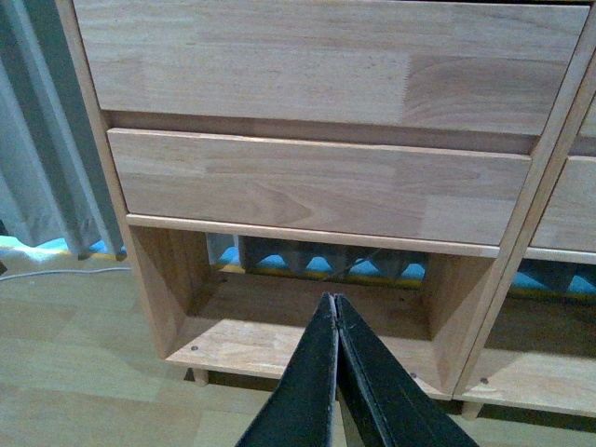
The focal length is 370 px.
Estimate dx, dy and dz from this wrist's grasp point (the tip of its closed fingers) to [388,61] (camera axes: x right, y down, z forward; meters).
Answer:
(0.087, -0.197, 0.288)

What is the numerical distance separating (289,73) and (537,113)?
0.276 metres

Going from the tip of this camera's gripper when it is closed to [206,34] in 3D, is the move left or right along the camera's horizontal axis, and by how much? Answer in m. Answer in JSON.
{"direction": "left", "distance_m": 0.107}

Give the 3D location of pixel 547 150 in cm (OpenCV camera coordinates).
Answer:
(28.7, -9.0, 42.4)

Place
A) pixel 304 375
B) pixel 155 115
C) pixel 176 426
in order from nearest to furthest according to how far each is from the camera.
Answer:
1. pixel 304 375
2. pixel 155 115
3. pixel 176 426

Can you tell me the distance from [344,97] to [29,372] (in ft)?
2.855

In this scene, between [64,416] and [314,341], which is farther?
[64,416]

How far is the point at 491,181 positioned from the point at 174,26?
1.325 feet

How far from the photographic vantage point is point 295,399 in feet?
0.208

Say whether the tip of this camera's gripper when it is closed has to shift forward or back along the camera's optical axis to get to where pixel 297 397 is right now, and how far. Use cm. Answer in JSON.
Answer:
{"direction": "back", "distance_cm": 3.8}

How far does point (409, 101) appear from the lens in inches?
16.13

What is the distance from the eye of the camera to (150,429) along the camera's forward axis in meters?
0.704

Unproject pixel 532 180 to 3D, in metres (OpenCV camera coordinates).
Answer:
(0.281, -0.058, 0.442)

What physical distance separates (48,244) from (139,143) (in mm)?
932

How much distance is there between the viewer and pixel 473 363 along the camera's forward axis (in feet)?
2.064

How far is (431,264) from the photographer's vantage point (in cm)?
82.2

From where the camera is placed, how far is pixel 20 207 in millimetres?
1055

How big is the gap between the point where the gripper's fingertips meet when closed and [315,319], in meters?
0.016

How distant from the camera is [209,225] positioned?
20.80 inches

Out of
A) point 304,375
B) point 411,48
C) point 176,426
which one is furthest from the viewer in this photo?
point 176,426

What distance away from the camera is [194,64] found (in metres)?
0.415

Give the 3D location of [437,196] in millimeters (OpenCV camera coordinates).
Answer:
(175, -41, 467)

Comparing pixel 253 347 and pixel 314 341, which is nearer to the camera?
pixel 314 341

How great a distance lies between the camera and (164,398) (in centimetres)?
75.7

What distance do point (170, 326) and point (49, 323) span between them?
407mm

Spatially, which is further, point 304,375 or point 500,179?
point 500,179

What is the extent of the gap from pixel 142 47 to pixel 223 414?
25.83 inches
